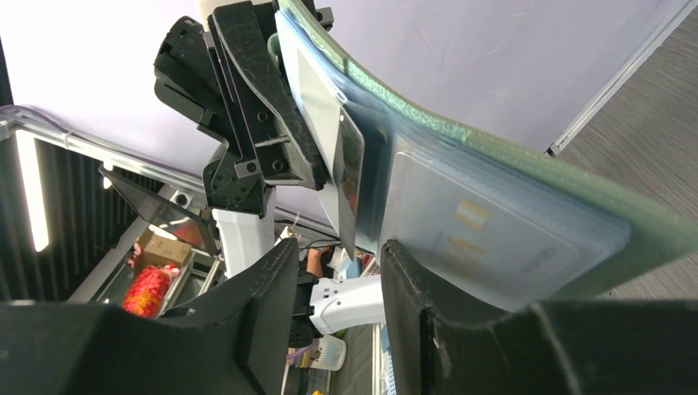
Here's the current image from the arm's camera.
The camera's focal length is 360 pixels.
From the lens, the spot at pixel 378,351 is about 92.7cm away.
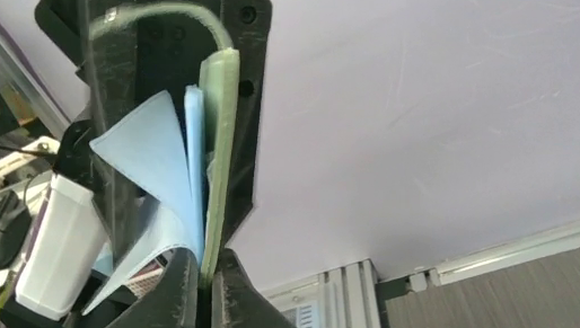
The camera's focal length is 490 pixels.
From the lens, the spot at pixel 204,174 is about 13.5cm away.
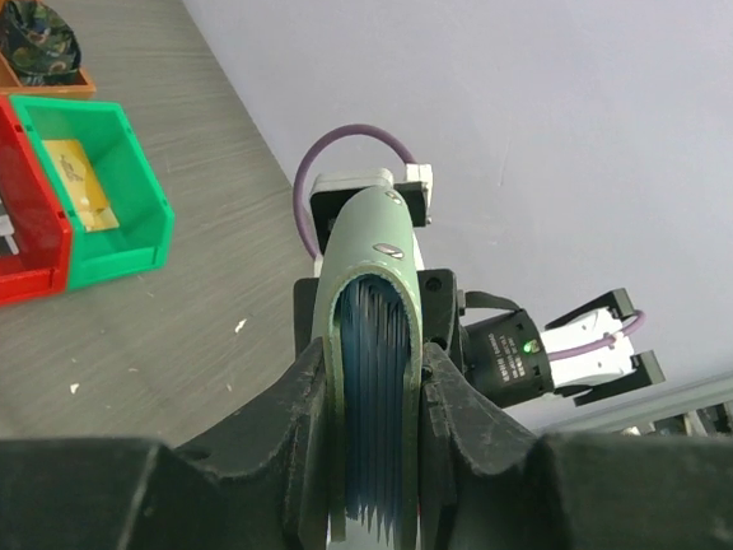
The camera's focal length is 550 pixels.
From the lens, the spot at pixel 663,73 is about 71.5cm away.
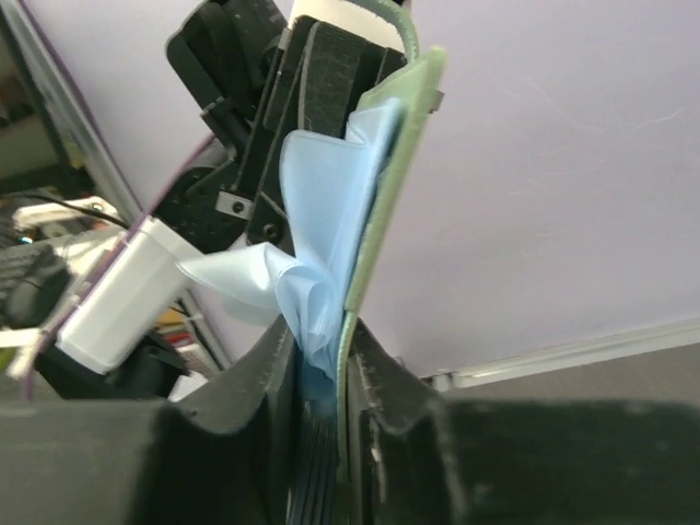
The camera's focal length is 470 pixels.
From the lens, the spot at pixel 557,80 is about 58.6cm away.
